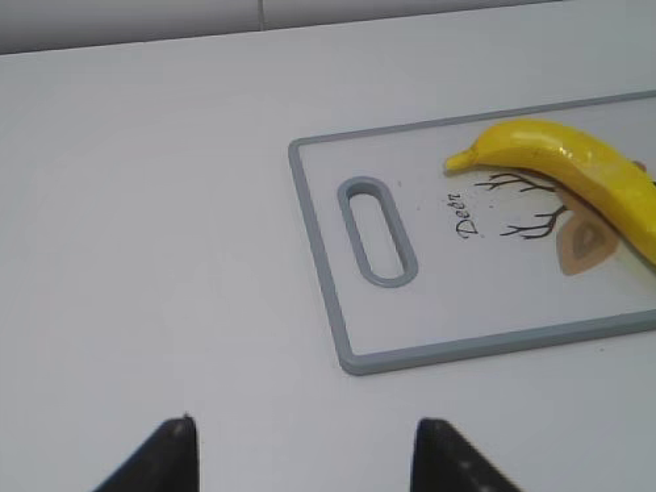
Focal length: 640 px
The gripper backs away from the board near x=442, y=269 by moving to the left.
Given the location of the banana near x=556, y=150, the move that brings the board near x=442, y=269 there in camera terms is 3.5 in to the right, 3.4 in up and 1.1 in forward.
